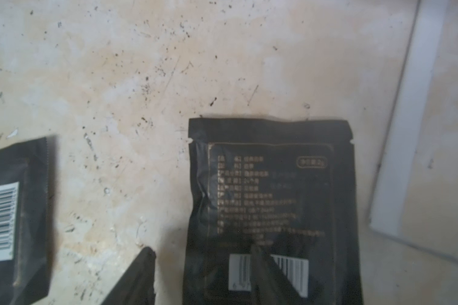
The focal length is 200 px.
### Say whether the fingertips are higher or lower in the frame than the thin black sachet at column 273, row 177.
lower

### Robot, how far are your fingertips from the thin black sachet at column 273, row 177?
45 mm

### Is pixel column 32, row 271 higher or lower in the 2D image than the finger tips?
lower

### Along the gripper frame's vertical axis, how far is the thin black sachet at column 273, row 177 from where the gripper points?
up by 28 mm

